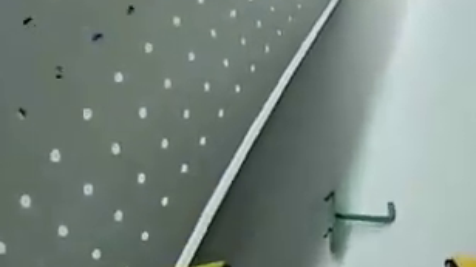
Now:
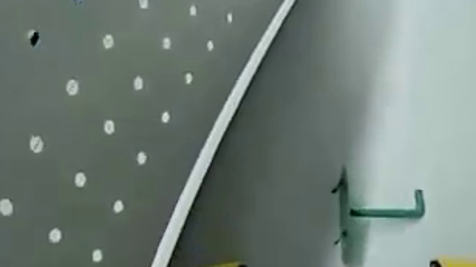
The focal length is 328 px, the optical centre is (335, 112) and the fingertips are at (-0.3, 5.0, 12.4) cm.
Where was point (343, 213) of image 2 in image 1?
[331, 217]
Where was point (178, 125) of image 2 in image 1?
[175, 153]
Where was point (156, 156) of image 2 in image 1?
[154, 178]
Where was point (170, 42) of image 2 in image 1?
[171, 83]
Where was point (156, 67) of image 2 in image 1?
[158, 101]
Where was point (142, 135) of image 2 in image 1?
[143, 158]
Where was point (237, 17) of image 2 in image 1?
[234, 66]
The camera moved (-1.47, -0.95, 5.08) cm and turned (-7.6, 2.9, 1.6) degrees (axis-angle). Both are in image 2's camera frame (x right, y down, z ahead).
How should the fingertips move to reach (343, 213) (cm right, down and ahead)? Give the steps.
Match in image 1: (331, 217)
Lens distortion: small
Corrected for the turn = (331, 217) rotated by (7.6, -2.9, -1.6) degrees = (317, 171)
Shift in y = 171 - 213 = -42 px
Pixels from centre = 171 - 112 = 59 px
Depth = (focal length * move down - pixels from centre * move ahead) / shift = (328 * (-0.95) - 59 * 5.08) / (-42) = (-311.6 - 299.72) / (-42) = -611.32 / (-42) = 14.6 cm
Right of the camera ≈ 0.4 cm
Down from the camera ≈ 4.7 cm
Offset = (right, down, depth) - fingertips = (0.4, 4.7, 14.6) - (-0.3, 5.0, 12.4) = (0.7, -0.3, 2.2) cm
If I closed now, would that point be between the fingertips? no
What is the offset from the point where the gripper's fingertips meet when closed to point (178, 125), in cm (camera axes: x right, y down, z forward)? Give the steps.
Match in image 1: (175, 153)
Lens distortion: too large to triangulate
Depth by eye ≈ 15.8 cm
Right of the camera ≈ -8.2 cm
Down from the camera ≈ 0.7 cm
Offset = (right, down, depth) - fingertips = (-8.2, 0.7, 15.8) - (-0.3, 5.0, 12.4) = (-7.9, -4.3, 3.4) cm
If I closed now, would that point be between the fingertips? no
